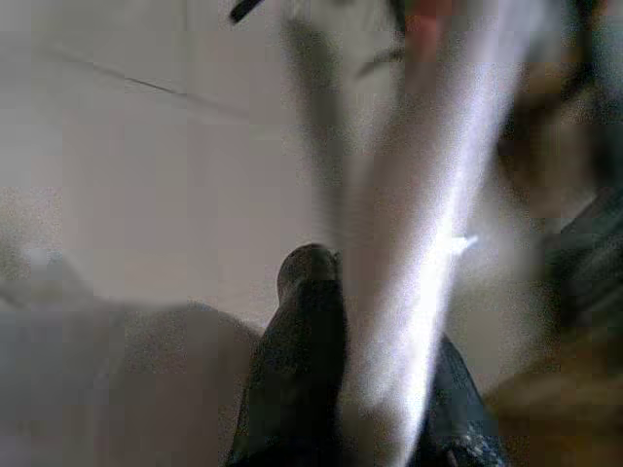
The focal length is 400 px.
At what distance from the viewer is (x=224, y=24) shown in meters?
0.891

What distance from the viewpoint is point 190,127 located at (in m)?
0.798

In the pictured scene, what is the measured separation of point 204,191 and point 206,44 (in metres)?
0.329

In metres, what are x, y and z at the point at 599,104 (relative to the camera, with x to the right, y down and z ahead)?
(0.578, -0.247, 0.788)

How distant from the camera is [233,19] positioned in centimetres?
91.0

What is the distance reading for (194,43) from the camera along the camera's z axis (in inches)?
32.78

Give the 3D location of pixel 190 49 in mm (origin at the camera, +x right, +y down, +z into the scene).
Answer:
(-252, -375, 826)

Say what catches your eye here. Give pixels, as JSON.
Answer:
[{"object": "blurred white fabric", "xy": [420, 243]}]

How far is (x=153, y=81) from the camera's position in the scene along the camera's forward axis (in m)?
0.774

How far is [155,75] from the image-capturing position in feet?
2.548

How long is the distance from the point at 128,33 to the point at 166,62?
8.5cm

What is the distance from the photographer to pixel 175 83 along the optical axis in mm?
796

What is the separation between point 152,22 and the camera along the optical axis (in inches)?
31.14
